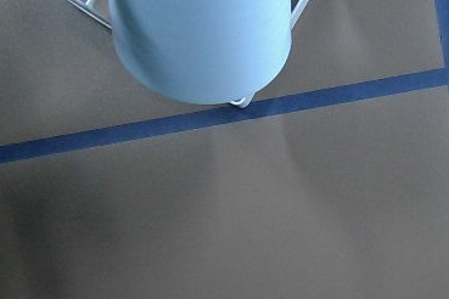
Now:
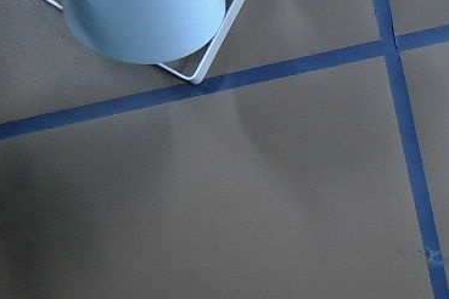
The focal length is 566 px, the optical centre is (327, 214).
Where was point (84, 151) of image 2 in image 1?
[118, 175]
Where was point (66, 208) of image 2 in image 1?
[97, 235]
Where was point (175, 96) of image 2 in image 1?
[219, 120]
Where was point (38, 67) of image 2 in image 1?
[70, 81]
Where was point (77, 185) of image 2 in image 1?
[109, 211]
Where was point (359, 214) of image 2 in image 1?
[413, 255]
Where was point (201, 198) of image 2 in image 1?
[243, 231]
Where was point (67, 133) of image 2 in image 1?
[100, 154]
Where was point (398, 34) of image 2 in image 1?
out of view
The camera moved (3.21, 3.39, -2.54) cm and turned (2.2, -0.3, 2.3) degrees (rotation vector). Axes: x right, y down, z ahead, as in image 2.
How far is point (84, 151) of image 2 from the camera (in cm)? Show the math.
Match in image 1: (118, 175)
Lens distortion: small
Corrected for the turn = (118, 175) rotated by (-2.2, 0.3, -2.3) degrees = (121, 205)
Parallax in y = 205 − 151 = 54 px
Pixels from centre = 205 − 214 = -9 px
Depth = (focal length × move down − pixels from centre × move ahead) ÷ parallax = (566 × 3.39 − (-9) × (-2.54)) ÷ 54 = (1918.74 − 22.86) ÷ 54 = 1895.88 ÷ 54 = 35.1 cm
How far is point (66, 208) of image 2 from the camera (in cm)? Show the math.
Match in image 1: (97, 235)
Lens distortion: small
Corrected for the turn = (97, 235) rotated by (-2.2, 0.3, -2.3) degrees = (101, 266)
Parallax in y = 266 − 208 = 58 px
Pixels from centre = 266 − 214 = 52 px
Depth = (focal length × move down − pixels from centre × move ahead) ÷ parallax = (566 × 3.39 − 52 × (-2.54)) ÷ 58 = (1918.74 − (-132.08)) ÷ 58 = 2050.82 ÷ 58 = 35.4 cm
